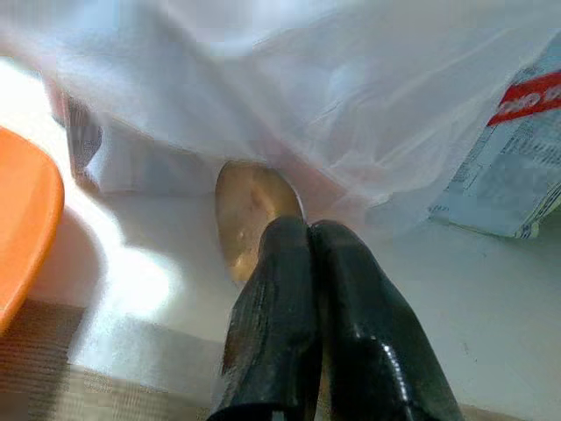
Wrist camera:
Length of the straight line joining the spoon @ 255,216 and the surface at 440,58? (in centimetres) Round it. 7
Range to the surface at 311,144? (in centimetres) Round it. 11
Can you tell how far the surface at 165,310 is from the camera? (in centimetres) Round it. 11
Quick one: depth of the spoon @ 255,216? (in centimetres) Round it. 12
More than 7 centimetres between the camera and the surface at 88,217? Yep
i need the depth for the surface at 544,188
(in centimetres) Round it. 19
